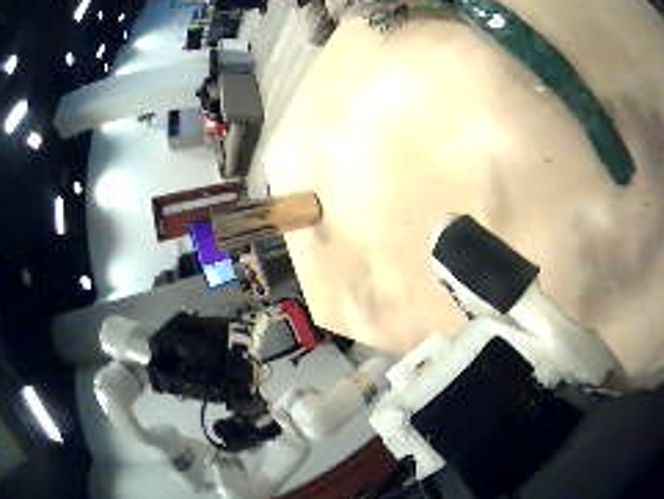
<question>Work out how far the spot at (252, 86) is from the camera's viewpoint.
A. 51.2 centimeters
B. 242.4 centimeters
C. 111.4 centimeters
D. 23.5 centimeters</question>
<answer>B.</answer>
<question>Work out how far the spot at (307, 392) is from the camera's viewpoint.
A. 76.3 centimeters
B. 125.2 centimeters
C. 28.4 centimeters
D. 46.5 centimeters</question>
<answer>D.</answer>
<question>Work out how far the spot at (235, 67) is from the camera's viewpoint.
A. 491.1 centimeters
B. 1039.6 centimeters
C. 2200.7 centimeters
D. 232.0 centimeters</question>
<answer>D.</answer>
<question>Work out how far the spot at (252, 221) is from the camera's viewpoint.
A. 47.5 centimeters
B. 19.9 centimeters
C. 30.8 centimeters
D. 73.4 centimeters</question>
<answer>A.</answer>
